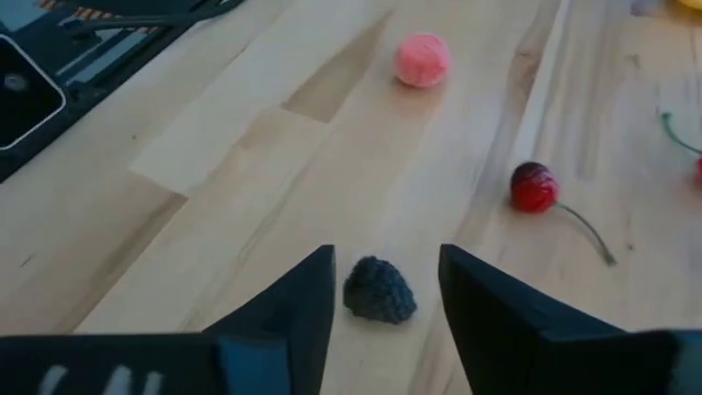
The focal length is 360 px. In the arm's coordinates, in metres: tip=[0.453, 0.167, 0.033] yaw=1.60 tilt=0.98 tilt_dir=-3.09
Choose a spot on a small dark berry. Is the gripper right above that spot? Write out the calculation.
Small dark berry: pixel (378, 291)
Where the gripper would land: (388, 283)
Error right in the picture ≈ -0.003 m
Error up in the picture ≈ -0.002 m
Picture right, in the arm's axes = (cos(yaw), sin(yaw)) = (cos(1.60), sin(1.60)) = (-0.029, 1.000)
Picture up, in the arm's axes = (-sin(yaw), cos(yaw)) = (-1.000, -0.029)
Move = error right × picture right + error up × picture up = -0.003 × (-0.029, 1.000) + (-0.002) × (-1.000, -0.029) = (0.002, -0.003) m
Goal = tip + move = (0.453, 0.167) + (0.002, -0.003) = (0.455, 0.164) m
Length of the move = √(0.002² + (-0.003)²) = 0.004 m
Lined up (within 0.02 m)? 0.004 < 0.02, so yes
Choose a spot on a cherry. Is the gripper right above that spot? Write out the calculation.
Cherry: pixel (532, 188)
Where the gripper would land: (388, 283)
Error right in the picture ≈ 0.063 m
Error up in the picture ≈ 0.042 m
Picture right, in the arm's axes = (cos(yaw), sin(yaw)) = (cos(1.60), sin(1.60)) = (-0.029, 1.000)
Picture up, in the arm's axes = (-sin(yaw), cos(yaw)) = (-1.000, -0.029)
Move = error right × picture right + error up × picture up = 0.063 × (-0.029, 1.000) + 0.042 × (-1.000, -0.029) = (-0.044, 0.062) m
Goal = tip + move = (0.453, 0.167) + (-0.044, 0.062) = (0.409, 0.229) m
Length of the move = √((-0.044)² + 0.062²) = 0.076 m
Lined up (within 0.02 m)? 0.076 ≥ 0.02, so no
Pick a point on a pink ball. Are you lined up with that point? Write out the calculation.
Pink ball: pixel (422, 58)
Where the gripper would land: (388, 283)
Error right in the picture ≈ 0.023 m
Error up in the picture ≈ 0.119 m
Picture right, in the arm's axes = (cos(yaw), sin(yaw)) = (cos(1.60), sin(1.60)) = (-0.029, 1.000)
Picture up, in the arm's axes = (-sin(yaw), cos(yaw)) = (-1.000, -0.029)
Move = error right × picture right + error up × picture up = 0.023 × (-0.029, 1.000) + 0.119 × (-1.000, -0.029) = (-0.120, 0.020) m
Goal = tip + move = (0.453, 0.167) + (-0.120, 0.020) = (0.333, 0.187) m
Length of the move = √((-0.120)² + 0.020²) = 0.122 m
Lined up (within 0.02 m)? 0.122 ≥ 0.02, so no
